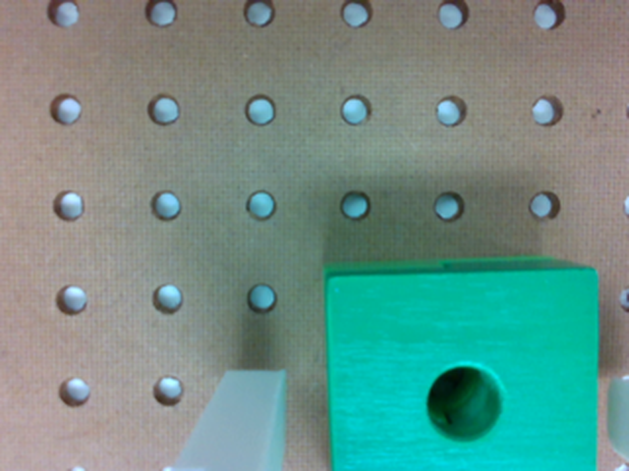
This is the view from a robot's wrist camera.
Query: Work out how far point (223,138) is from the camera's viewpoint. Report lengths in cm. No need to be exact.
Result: Maybe 15 centimetres.
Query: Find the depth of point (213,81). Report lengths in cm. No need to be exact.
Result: I'd estimate 15 centimetres.
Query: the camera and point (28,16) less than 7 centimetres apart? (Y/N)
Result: N
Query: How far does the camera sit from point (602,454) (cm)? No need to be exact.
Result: 16 centimetres.
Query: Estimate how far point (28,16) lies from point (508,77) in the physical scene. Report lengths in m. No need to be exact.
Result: Looks like 0.12 metres.
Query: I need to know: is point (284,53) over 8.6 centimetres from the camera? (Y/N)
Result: Y
